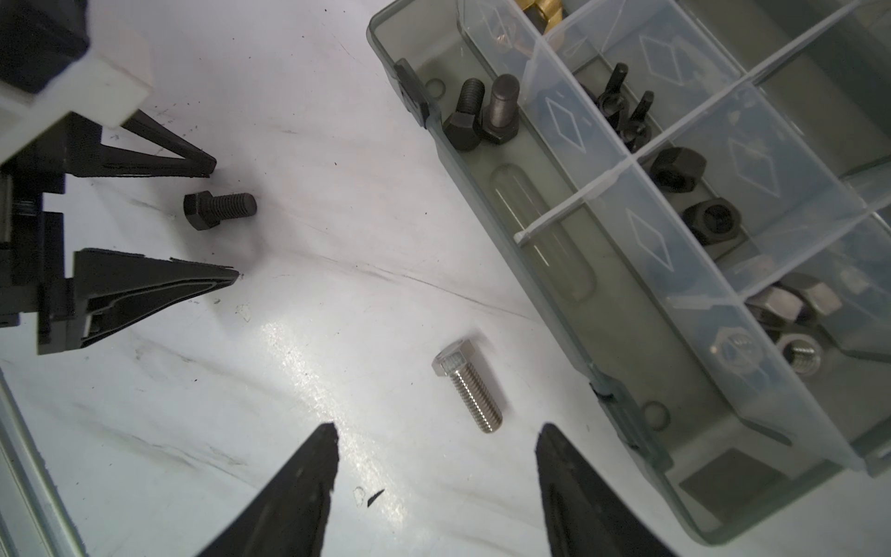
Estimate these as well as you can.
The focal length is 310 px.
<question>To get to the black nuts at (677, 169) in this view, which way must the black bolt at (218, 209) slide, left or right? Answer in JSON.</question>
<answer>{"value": "right"}</answer>
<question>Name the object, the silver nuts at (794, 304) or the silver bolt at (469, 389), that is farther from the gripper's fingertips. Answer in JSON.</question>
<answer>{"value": "silver nuts"}</answer>
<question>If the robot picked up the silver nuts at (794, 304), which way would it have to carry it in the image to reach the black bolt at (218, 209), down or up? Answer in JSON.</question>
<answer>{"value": "up"}</answer>
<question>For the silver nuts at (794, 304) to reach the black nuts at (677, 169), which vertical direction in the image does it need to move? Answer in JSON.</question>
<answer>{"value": "up"}</answer>
